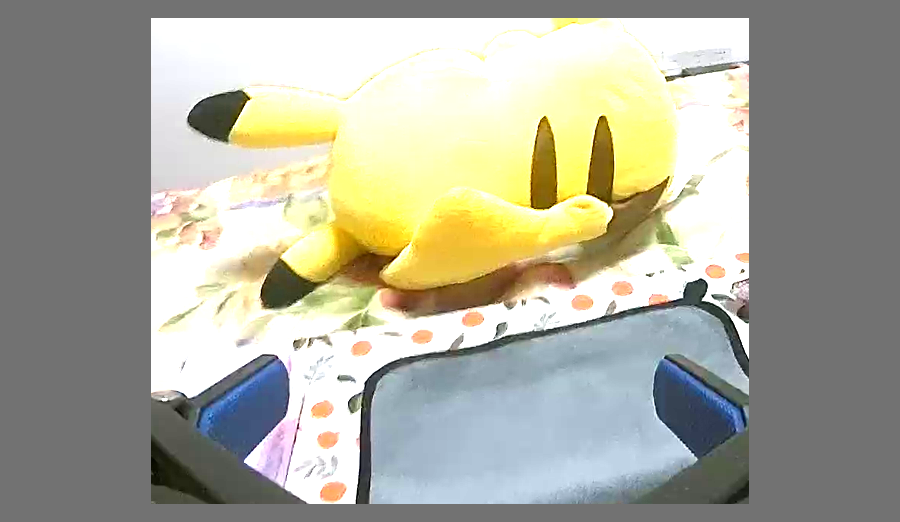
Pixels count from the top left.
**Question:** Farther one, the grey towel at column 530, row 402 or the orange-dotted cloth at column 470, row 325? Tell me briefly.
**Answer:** The orange-dotted cloth.

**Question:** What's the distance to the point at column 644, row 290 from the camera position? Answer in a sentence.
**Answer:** Its depth is about 20.3 inches.

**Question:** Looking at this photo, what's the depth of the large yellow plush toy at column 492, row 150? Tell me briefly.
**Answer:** Roughly 21.8 inches.

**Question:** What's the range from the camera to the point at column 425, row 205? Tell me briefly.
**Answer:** 21.7 inches from the camera.

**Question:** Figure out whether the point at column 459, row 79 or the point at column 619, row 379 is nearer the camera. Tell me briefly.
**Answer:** the point at column 619, row 379

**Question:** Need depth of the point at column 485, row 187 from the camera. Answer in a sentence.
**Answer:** The point at column 485, row 187 sits about 21.9 inches away.

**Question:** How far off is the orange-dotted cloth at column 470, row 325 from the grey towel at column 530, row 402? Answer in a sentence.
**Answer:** The distance is about 4.9 inches.

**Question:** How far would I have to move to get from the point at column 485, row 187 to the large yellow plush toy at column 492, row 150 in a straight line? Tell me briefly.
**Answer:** About 1.5 inches apart.

